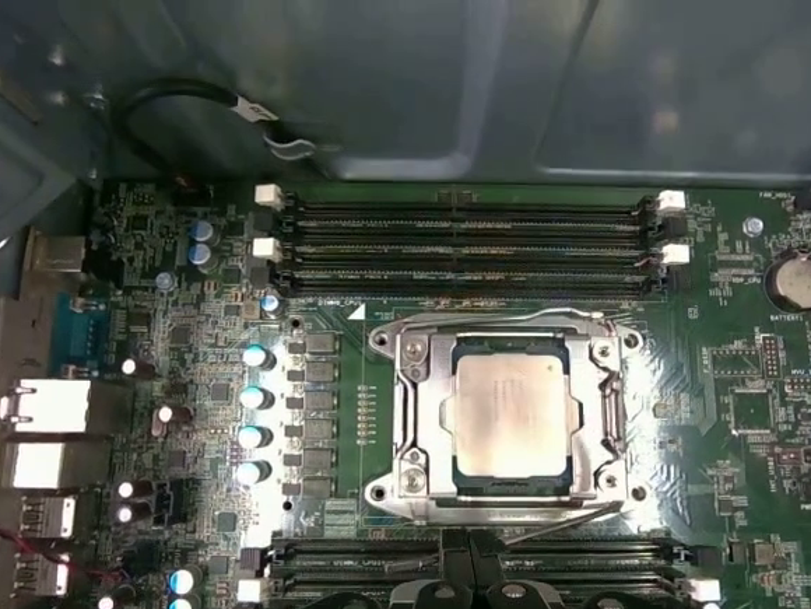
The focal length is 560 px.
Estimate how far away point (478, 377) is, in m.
0.199
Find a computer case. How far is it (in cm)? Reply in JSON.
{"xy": [410, 84], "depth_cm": 16.6}
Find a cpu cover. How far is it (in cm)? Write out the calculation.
Position in the image: (427, 419)
Edges: (393, 412), (625, 420)
Span in the image = sqrt((625 - 393)^2 + (420 - 412)^2) = 232 px
Physical span: about 8.4 cm
Depth = focal length * physical span / span in the image = 560 * 8.4 / 232 = 20.3 cm
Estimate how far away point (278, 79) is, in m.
0.164
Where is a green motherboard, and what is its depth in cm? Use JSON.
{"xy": [718, 377], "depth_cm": 20.9}
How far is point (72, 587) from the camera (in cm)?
17.9
